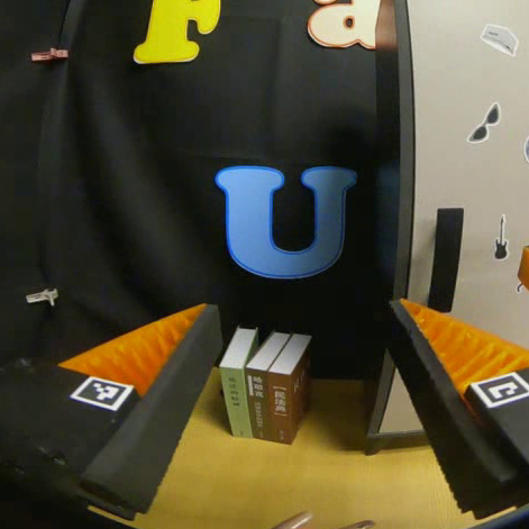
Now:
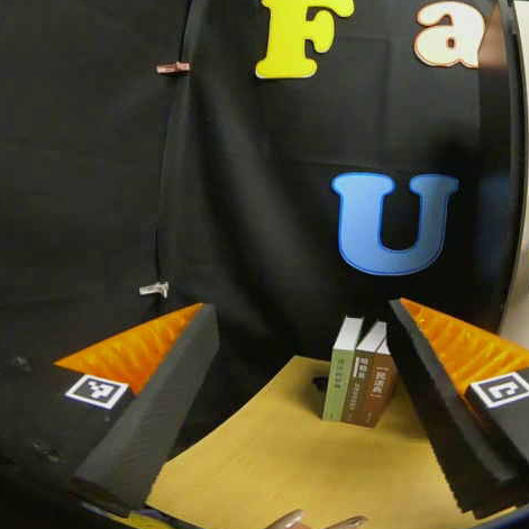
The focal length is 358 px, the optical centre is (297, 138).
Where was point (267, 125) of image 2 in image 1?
[146, 115]
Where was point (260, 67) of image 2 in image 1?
[138, 52]
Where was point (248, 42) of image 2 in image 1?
[130, 25]
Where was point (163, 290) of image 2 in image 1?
[51, 297]
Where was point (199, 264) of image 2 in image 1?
[84, 269]
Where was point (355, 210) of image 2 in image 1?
[243, 208]
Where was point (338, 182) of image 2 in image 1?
[222, 177]
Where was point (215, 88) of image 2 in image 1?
[93, 76]
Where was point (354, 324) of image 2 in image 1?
[246, 336]
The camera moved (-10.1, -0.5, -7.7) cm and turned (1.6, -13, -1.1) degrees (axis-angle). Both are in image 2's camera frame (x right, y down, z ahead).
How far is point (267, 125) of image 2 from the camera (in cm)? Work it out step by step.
Match in image 1: (146, 115)
Lens distortion: too large to triangulate
Depth by eye ≈ 102.1 cm
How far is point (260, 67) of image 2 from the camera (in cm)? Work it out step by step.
Match in image 1: (138, 52)
Lens distortion: too large to triangulate
Depth by eye ≈ 103.5 cm
